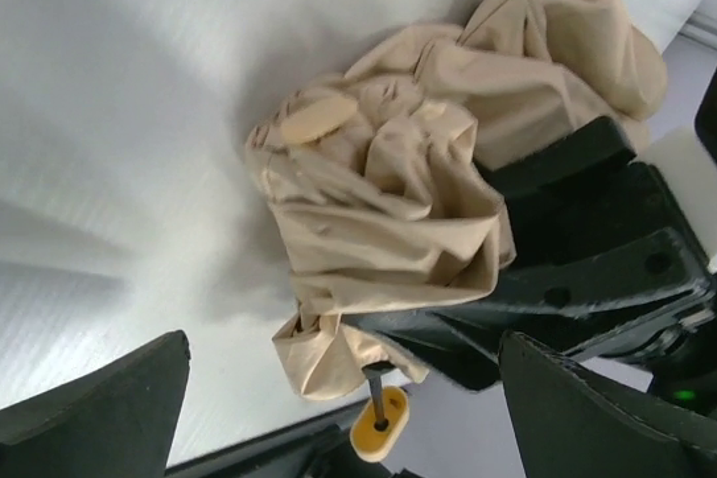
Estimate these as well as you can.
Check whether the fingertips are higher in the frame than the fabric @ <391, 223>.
No.

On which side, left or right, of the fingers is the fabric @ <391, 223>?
Hmm, right.

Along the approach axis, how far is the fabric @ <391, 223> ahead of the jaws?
About 2.6 centimetres along the axis.

